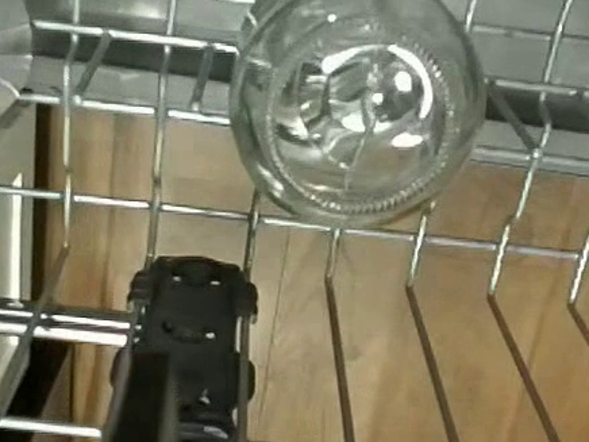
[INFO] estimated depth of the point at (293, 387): 1.276 metres.
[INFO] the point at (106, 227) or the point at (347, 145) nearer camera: The point at (347, 145).
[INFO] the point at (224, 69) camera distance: 0.443 metres.
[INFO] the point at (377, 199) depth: 0.295 metres.
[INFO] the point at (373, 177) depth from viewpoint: 0.292 metres.
